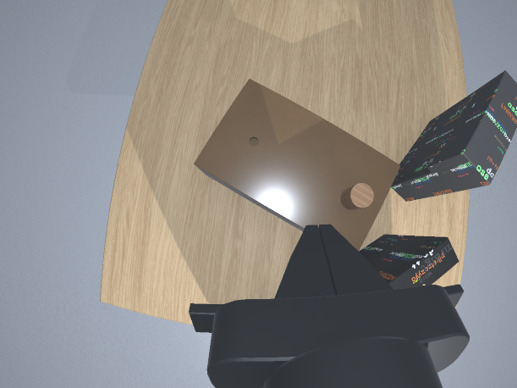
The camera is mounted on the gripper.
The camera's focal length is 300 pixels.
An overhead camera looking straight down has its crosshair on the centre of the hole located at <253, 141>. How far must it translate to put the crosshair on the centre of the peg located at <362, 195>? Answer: 0.13 m
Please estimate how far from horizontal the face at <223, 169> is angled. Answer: 0 deg
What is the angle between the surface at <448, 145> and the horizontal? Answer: 90 deg
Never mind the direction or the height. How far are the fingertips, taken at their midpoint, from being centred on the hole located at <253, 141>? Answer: 0.11 m
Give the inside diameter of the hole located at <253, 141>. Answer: 0.01 m
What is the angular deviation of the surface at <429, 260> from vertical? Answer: 89 deg
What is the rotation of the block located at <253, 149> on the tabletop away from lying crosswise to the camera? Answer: 30 deg
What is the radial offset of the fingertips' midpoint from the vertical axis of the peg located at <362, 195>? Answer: 0.07 m
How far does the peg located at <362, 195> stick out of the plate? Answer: 0.04 m
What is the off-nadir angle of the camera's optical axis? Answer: 6 deg
